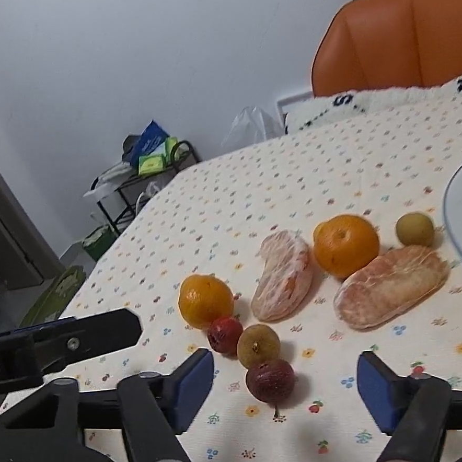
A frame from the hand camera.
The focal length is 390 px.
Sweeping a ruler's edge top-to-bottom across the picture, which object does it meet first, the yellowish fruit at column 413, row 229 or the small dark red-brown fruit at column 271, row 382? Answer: the yellowish fruit
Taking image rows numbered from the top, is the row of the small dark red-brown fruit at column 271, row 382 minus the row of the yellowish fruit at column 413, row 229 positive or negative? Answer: positive
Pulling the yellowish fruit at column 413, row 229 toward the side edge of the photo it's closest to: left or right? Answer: right
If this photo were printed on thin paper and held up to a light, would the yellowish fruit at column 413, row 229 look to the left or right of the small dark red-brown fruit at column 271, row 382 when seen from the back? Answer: left
